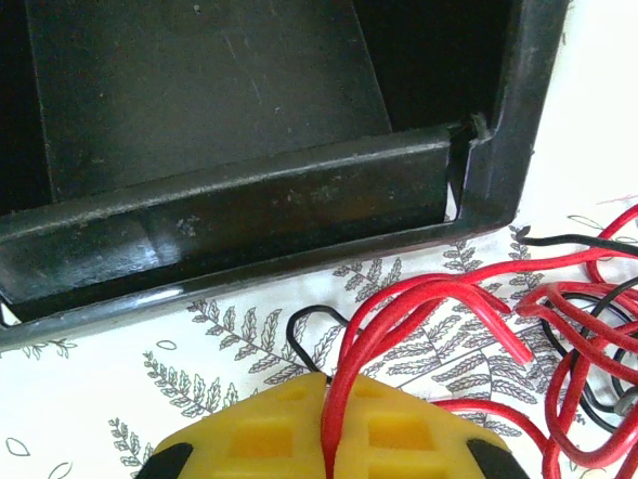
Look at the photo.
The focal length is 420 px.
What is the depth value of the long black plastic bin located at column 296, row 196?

Depth: 7.8 cm.

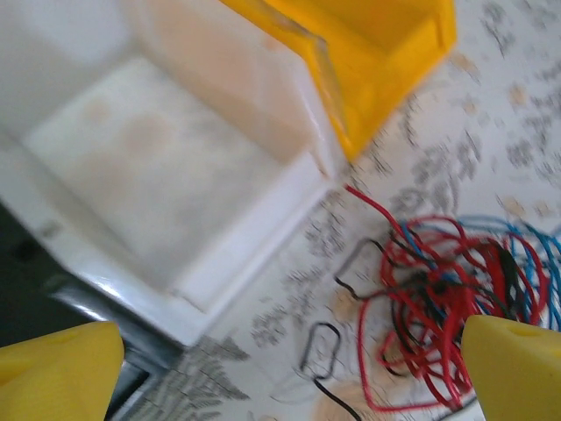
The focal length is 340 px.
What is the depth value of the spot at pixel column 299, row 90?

Depth: 15.3 cm.

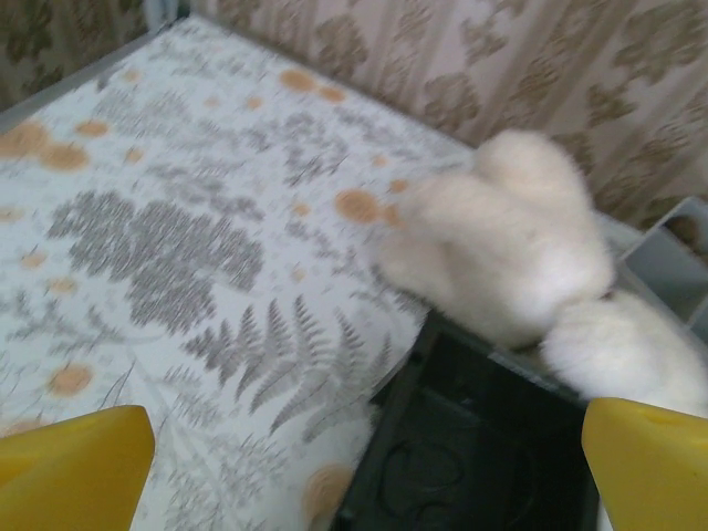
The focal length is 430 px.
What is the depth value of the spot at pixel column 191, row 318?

Depth: 29.6 cm.

